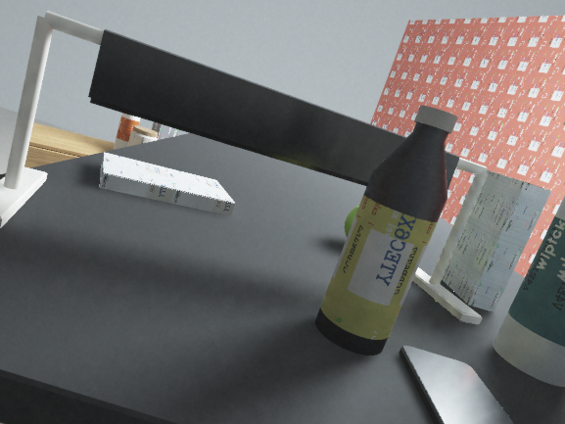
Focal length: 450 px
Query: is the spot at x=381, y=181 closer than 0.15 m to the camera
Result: No
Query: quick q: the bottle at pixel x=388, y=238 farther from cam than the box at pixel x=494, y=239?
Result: No
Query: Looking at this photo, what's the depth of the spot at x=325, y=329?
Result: 0.369 m
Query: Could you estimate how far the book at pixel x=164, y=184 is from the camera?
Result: 0.586 m
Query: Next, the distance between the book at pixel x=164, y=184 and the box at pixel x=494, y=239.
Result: 0.436 m
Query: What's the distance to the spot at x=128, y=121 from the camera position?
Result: 1.484 m
